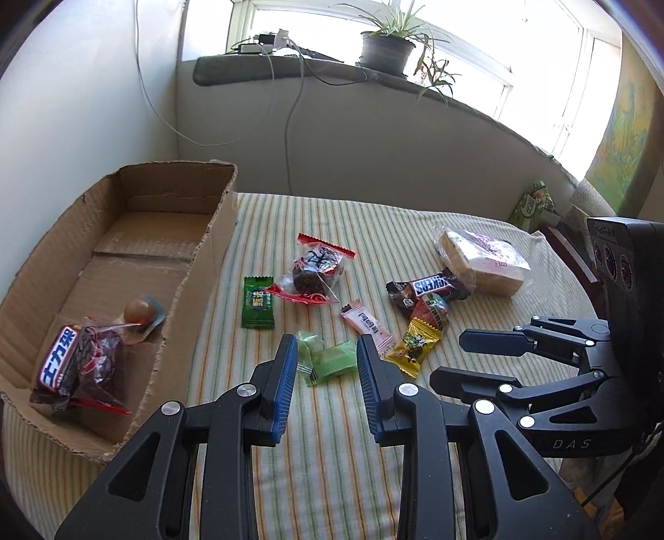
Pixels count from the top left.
Operator: What's the distance from my viewpoint to the cardboard box? Roughly is fine. Answer in a sentence.
Robot: I'd estimate 0.22m.
Operator: The dark green packet at pixel (257, 308) — how wide is it in reality? Roughly is fine. Tell me briefly.
Robot: Best guess: 0.02m.
Operator: The cardboard box at pixel (153, 227) is how far from the dark green packet at pixel (257, 308)? Roughly is fine. Tell me briefly.
Robot: ~0.16m
